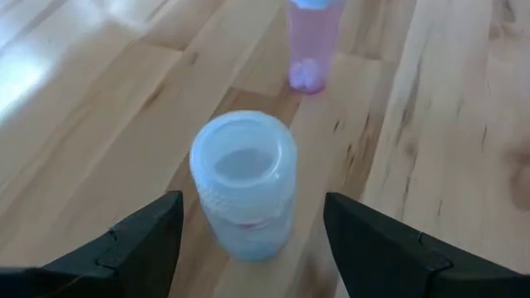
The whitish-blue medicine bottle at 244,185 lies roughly 2.7 cm from the fingertips.
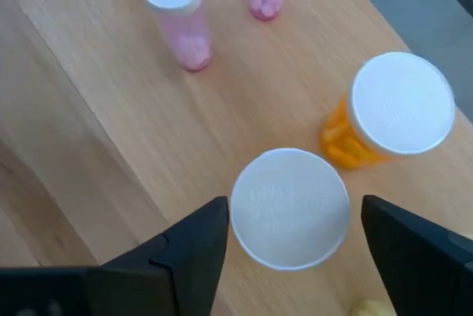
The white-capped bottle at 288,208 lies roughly 1.0 cm from the fingertips.
